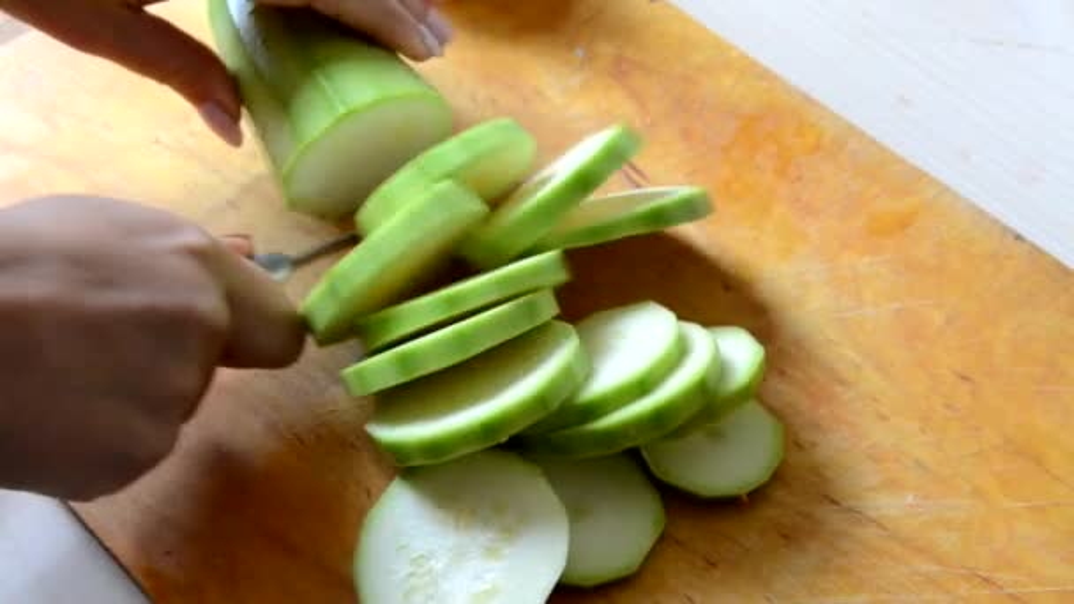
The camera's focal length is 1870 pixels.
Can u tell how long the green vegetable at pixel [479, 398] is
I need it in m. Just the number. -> 0.064
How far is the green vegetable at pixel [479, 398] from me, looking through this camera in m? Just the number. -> 0.527
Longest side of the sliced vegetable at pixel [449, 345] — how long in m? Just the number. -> 0.062
